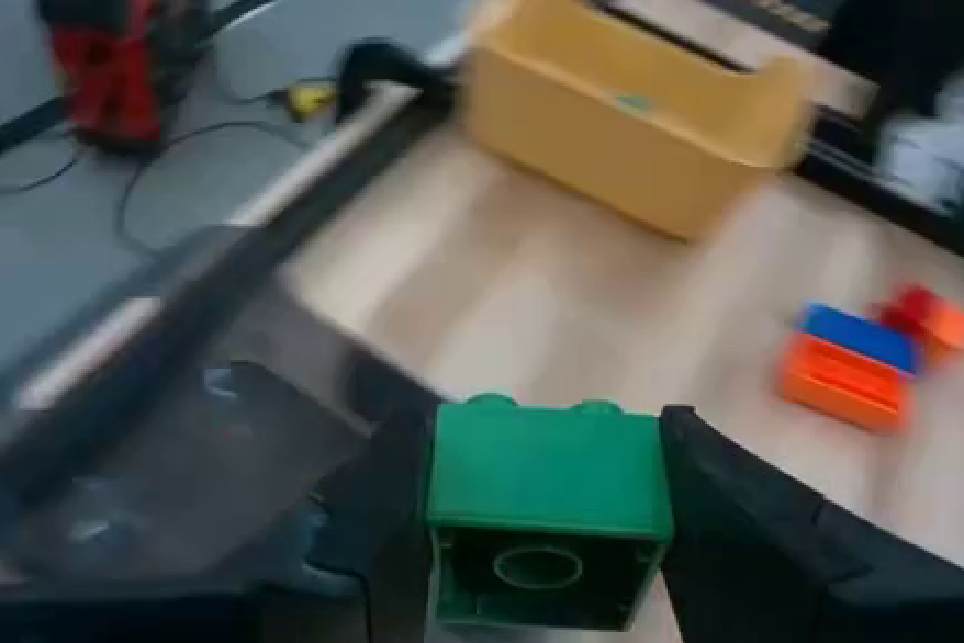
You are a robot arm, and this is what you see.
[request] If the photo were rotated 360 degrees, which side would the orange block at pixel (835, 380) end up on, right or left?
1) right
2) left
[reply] 1
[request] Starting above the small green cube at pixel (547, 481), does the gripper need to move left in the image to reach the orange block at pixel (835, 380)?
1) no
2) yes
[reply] 1
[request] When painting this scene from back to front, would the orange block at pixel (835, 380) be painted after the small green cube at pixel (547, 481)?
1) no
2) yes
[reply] 1
